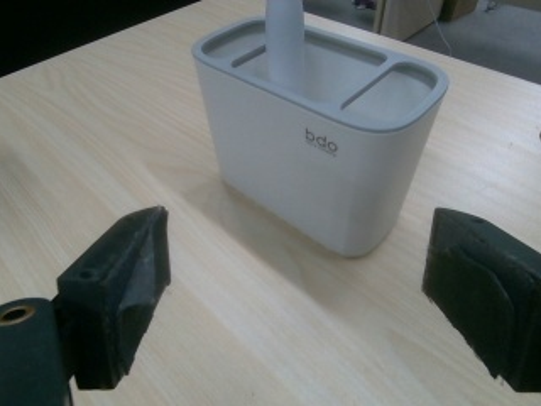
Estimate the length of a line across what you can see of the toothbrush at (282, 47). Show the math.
True size ≈ 2.2 cm
Opposite edges: (266, 47), (303, 47)
Size in pixels = 303 − 266 = 37 px
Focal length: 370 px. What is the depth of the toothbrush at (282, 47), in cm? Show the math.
Distance from the camera = focal length × true size / size in pixels = 370 × 2.2 / 37 = 22.0 cm
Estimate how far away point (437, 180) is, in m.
0.297
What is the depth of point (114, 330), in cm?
6.7
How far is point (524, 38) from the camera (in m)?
1.884
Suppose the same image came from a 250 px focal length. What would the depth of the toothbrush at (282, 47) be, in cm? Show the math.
Distance from the camera = focal length × true size / size in pixels = 250 × 2.2 / 37 = 14.9 cm
